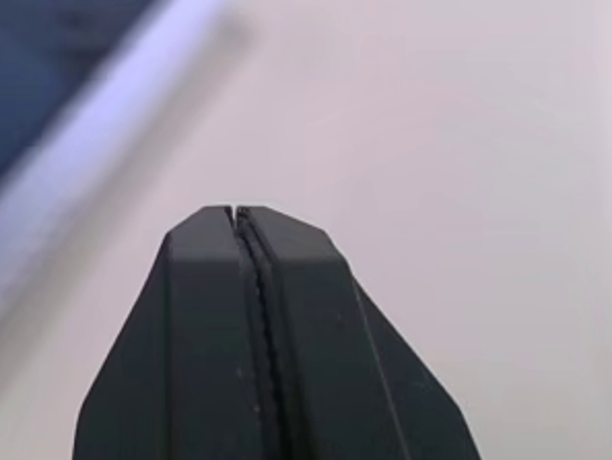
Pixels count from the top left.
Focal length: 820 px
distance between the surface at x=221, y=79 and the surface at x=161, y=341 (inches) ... 5
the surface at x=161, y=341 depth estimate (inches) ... 3
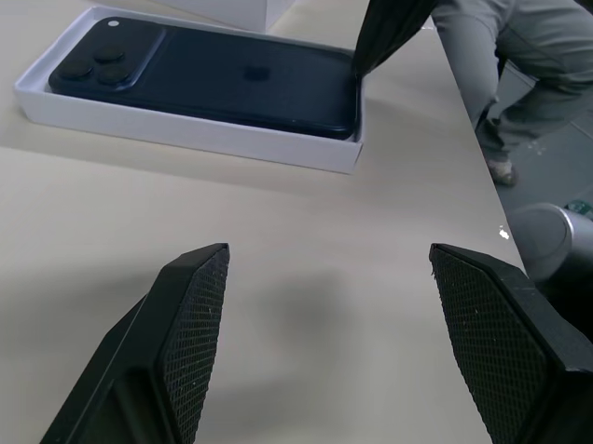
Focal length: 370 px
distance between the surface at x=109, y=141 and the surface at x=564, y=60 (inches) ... 43
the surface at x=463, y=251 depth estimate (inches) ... 3
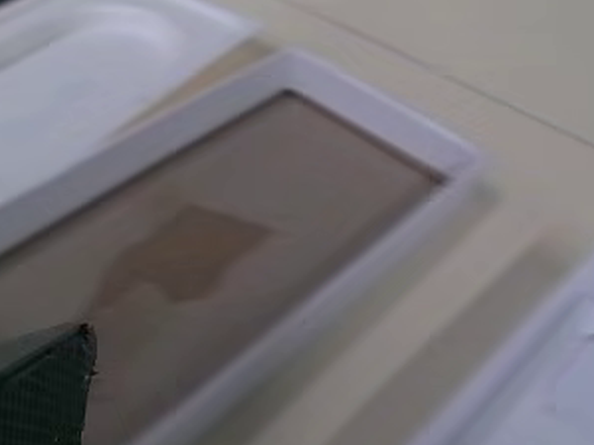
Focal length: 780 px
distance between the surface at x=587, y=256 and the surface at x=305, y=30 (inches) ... 6
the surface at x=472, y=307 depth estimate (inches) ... 9
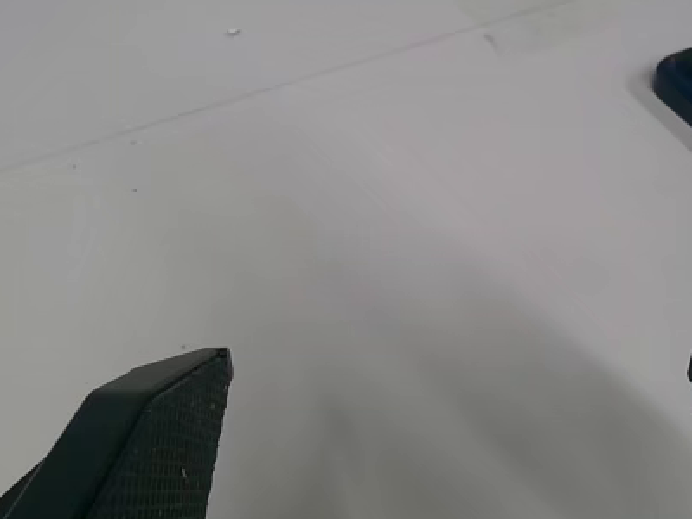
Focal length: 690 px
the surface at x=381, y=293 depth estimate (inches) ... 7
